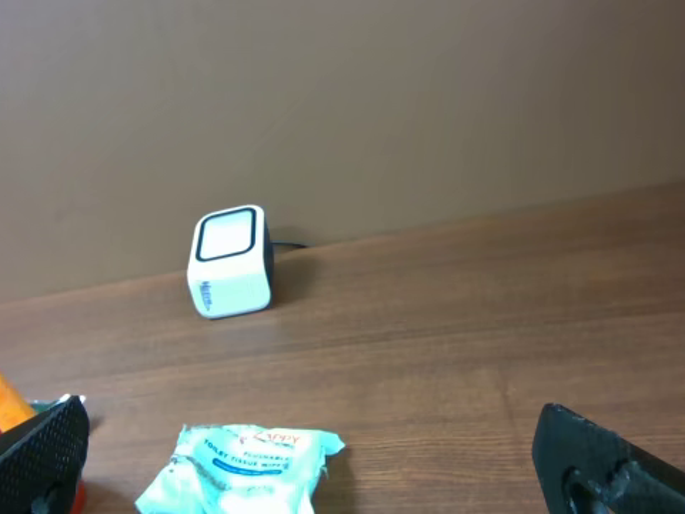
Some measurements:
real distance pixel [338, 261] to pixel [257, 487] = 339 mm.
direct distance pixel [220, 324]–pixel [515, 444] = 324 mm.
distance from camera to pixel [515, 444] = 299 mm.
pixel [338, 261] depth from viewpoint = 583 mm.
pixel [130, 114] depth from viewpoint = 568 mm.
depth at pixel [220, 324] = 507 mm.
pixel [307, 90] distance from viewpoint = 551 mm.
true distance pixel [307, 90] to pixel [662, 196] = 434 mm.
